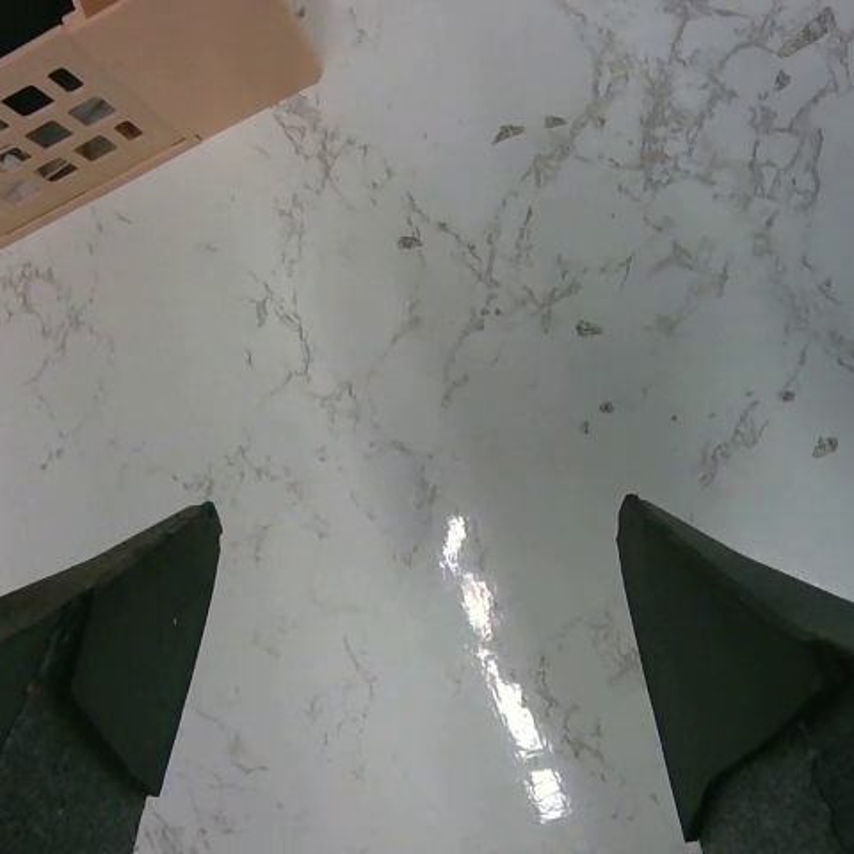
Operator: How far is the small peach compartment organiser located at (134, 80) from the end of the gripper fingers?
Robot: 222 millimetres
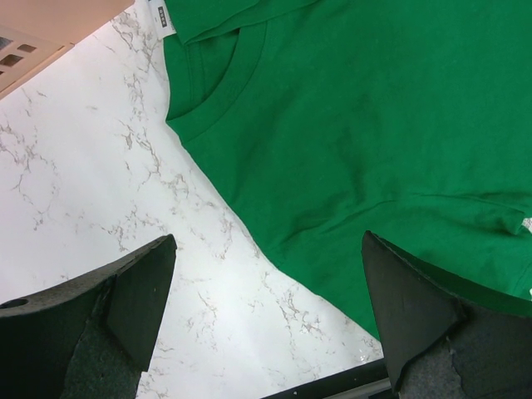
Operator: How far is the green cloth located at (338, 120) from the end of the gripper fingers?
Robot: 145 millimetres
